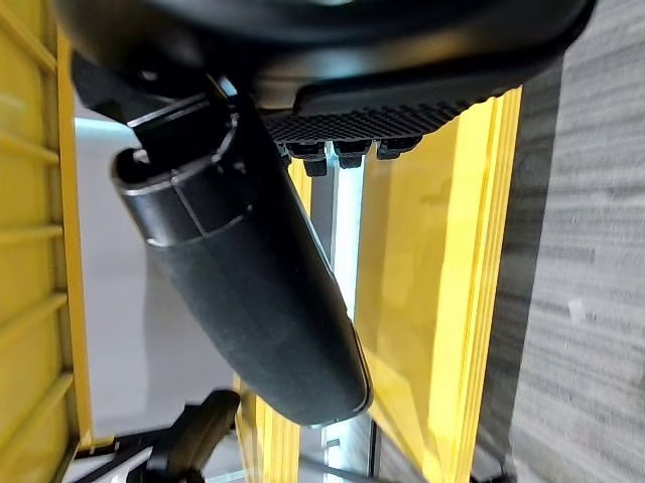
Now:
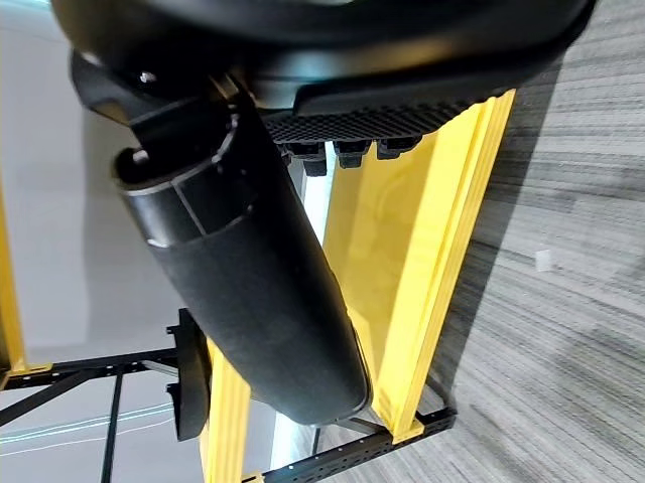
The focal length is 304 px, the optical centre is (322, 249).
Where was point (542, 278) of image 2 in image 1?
[579, 328]
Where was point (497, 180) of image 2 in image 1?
[515, 236]
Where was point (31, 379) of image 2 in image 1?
[95, 452]
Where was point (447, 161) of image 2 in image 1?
[462, 230]
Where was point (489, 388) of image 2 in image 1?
[547, 449]
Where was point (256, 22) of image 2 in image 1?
on the gripper
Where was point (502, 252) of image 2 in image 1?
[534, 303]
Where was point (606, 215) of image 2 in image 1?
[628, 263]
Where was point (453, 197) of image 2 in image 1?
[472, 262]
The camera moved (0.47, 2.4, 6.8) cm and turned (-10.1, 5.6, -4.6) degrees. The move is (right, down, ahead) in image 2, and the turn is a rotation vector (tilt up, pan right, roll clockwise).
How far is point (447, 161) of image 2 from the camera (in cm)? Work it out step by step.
Match in image 1: (462, 230)
Lens distortion: small
With the camera's turn undone = (462, 230) rotated by (10.1, -5.6, 4.6) degrees = (433, 187)
Disparity in y = 187 − 161 = 26 px
Pixels from centre = 187 − 249 = -62 px
Depth = (focal length × move down − pixels from centre × move ahead) ÷ disparity = (304 × 2.4 − (-62) × 6.8) ÷ 26 = (729.6 − (-421.6)) ÷ 26 = 1151.2 ÷ 26 = 44.3 cm
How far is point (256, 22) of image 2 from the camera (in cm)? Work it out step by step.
Match in image 1: it moves with the camera, so can't triangulate
Estimated depth ≈ 4.2 cm
